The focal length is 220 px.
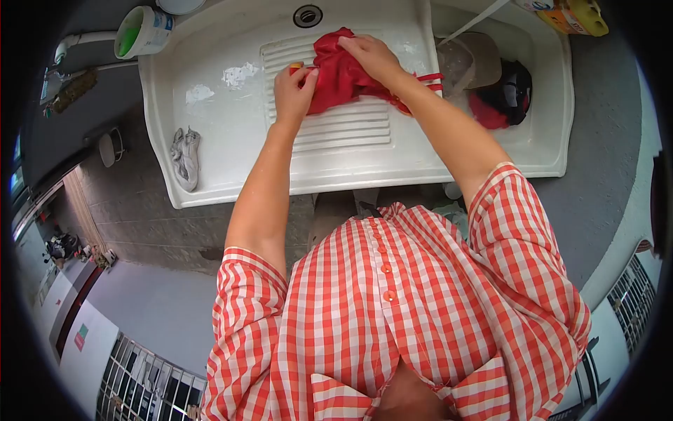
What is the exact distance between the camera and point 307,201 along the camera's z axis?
1357 millimetres

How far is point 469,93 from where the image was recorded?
1.624 ft

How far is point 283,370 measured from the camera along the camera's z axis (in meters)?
0.14

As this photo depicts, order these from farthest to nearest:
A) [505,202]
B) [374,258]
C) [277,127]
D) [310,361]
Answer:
[277,127] > [374,258] > [505,202] > [310,361]

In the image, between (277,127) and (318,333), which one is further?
(277,127)

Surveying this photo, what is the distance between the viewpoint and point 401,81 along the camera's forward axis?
0.27 meters

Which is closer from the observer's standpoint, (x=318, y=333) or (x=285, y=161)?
(x=318, y=333)

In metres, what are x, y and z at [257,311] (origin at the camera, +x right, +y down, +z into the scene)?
(-0.082, 0.104, 0.183)

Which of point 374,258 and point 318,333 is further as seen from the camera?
point 374,258

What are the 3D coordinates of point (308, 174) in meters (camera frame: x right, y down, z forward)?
(-0.068, -0.066, 0.453)

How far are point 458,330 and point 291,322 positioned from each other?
0.516ft

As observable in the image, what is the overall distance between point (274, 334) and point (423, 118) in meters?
0.33

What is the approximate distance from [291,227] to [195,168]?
1037 mm

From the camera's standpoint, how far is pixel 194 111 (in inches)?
16.28

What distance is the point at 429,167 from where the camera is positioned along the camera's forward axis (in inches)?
17.52

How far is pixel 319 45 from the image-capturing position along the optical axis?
13.60 inches

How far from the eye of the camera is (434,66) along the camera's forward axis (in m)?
0.36

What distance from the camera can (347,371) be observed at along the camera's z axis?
0.466ft

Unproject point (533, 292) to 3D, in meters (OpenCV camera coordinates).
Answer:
(0.165, 0.075, 0.115)

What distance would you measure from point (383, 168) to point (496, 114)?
0.44m

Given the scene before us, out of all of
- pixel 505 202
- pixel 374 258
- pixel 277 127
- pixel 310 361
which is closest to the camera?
pixel 310 361

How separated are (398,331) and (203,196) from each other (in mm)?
527

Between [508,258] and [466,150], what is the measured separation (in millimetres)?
154
